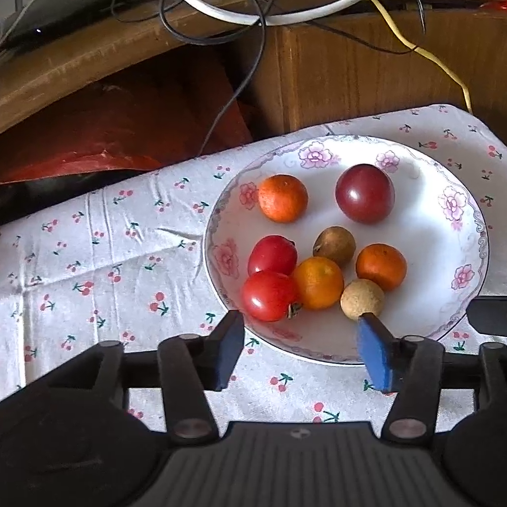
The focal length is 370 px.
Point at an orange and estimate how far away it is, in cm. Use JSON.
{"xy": [317, 278], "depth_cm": 20.2}
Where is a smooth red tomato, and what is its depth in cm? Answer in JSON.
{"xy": [270, 295], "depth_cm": 18.9}
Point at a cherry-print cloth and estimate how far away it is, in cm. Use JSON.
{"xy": [109, 262], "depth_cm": 25.8}
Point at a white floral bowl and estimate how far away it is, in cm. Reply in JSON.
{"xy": [434, 224], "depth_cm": 25.0}
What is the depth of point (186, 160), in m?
0.343
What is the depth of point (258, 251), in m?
0.220
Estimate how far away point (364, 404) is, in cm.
18.8
